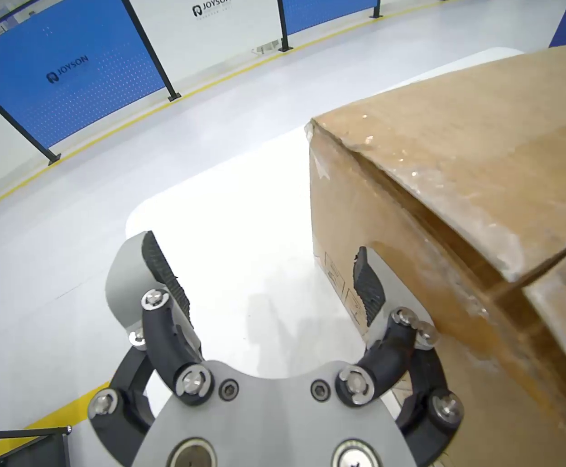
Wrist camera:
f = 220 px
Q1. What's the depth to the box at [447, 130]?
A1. ~0.09 m

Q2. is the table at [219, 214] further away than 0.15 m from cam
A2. yes

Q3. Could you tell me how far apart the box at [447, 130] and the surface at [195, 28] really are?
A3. ~2.92 m

